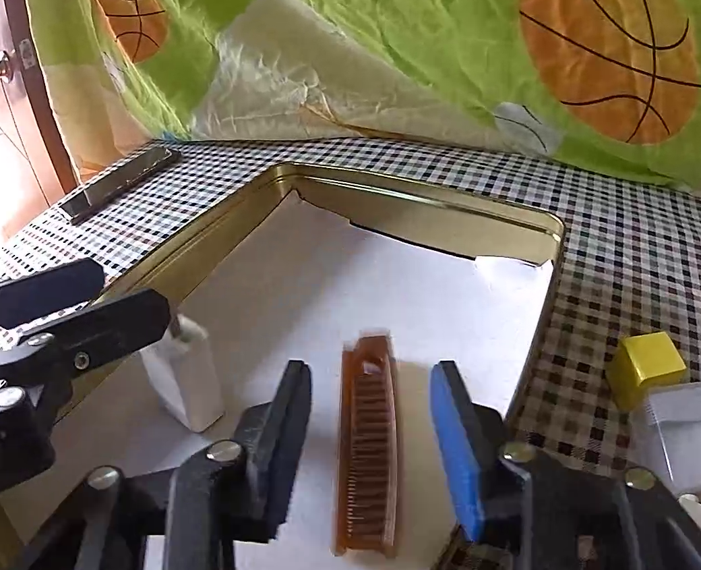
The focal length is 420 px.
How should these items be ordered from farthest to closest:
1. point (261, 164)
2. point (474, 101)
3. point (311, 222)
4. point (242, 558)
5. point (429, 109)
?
1. point (261, 164)
2. point (429, 109)
3. point (474, 101)
4. point (311, 222)
5. point (242, 558)

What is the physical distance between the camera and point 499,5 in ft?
0.796

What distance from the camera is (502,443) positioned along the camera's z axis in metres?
0.083

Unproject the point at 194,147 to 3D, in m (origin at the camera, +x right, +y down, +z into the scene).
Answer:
(-0.201, -0.173, 0.481)

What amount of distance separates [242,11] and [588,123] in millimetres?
345

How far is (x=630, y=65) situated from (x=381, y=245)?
0.237 m

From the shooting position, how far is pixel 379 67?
1.113 ft

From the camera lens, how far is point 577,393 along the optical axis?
174 mm

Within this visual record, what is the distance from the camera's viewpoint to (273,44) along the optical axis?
36.1 centimetres

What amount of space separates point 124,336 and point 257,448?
0.064 meters

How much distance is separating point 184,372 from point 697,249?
0.342m

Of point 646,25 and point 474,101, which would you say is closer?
point 646,25

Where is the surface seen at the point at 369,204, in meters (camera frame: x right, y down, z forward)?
(0.012, -0.053, 0.270)

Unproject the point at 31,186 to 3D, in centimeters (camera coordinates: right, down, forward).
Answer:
(-68.5, -19.8, 67.1)

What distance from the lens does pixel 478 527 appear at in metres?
0.065

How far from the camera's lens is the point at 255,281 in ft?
0.820

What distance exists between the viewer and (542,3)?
0.745ft

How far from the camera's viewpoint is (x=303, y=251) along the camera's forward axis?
266 mm

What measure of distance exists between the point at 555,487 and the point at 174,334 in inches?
5.64

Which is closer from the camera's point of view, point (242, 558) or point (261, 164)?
point (242, 558)

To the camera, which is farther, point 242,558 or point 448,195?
point 448,195

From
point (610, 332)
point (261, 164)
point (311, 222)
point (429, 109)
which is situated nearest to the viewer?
point (610, 332)

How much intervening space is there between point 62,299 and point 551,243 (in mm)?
238
